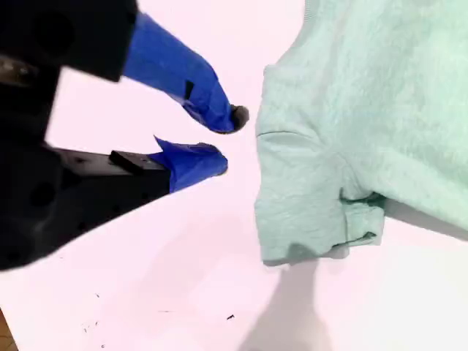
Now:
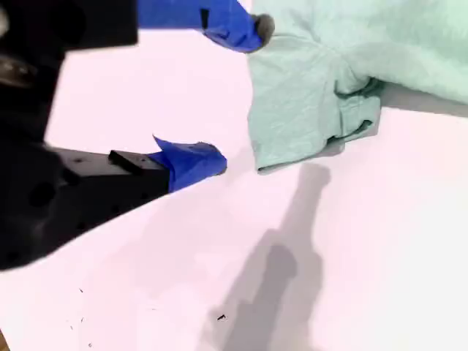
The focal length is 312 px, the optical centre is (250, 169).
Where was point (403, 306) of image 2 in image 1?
[392, 302]
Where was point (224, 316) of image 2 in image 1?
[233, 316]
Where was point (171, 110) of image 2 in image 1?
[189, 130]
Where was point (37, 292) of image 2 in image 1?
[51, 297]
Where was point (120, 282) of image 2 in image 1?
[134, 286]
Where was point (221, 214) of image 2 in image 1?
[233, 223]
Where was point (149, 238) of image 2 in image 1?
[164, 245]
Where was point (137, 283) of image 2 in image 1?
[151, 286]
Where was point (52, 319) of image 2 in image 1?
[65, 322]
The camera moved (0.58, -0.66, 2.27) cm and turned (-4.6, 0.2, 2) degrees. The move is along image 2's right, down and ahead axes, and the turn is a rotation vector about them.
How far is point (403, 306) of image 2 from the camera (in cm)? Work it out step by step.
Match in image 1: (392, 302)
Lens distortion: too large to triangulate
Depth ≈ 11.8 cm
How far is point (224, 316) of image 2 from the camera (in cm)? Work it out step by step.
Match in image 1: (233, 316)
Lens distortion: too large to triangulate
Depth ≈ 15.7 cm
